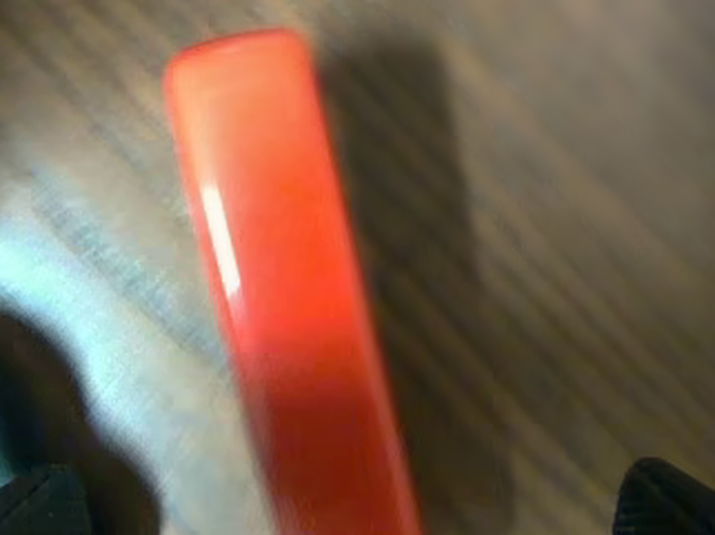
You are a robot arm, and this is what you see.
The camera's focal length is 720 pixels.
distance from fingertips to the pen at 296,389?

1.8 cm

